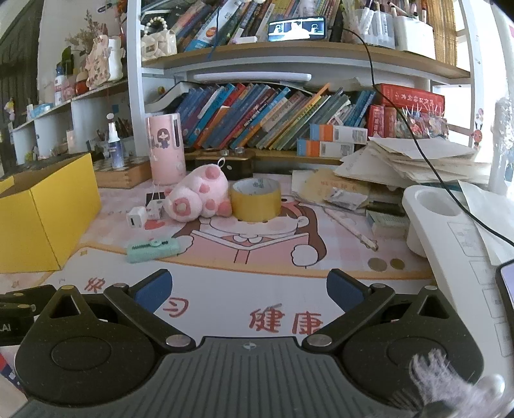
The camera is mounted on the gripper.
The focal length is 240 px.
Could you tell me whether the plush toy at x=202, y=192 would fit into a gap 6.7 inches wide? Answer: Yes
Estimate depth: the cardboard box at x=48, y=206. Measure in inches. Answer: 9.3 inches
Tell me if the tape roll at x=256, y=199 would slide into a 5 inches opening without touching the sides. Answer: Yes
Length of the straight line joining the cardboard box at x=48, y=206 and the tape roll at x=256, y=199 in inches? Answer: 11.7 inches
